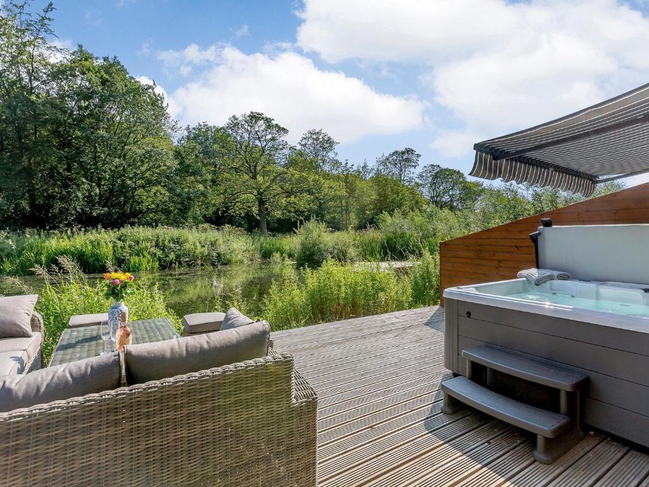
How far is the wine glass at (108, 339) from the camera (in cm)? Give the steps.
Endpoints: (107, 319), (107, 353)
Physical size ≈ 23.2 cm
Size in the image = 353 − 319 = 34 px
Focal length ≈ 370 px
Depth = focal length × physical size / size in the image = 370 × 23.2 / 34 = 252.5 cm
